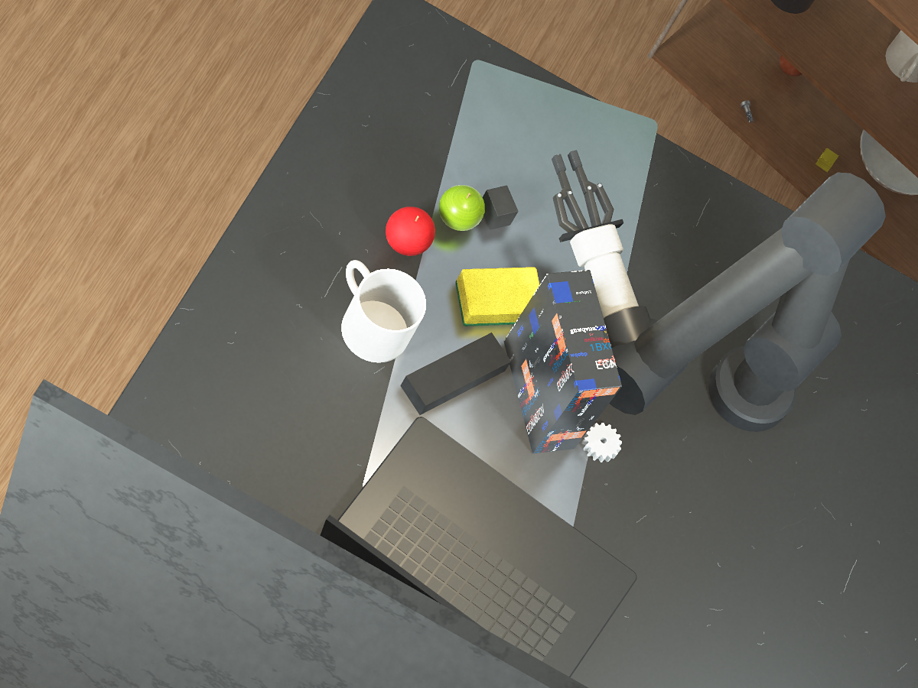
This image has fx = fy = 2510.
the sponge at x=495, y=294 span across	0.10 meters
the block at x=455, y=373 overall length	0.14 meters
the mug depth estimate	3.21 meters
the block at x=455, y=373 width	0.05 meters
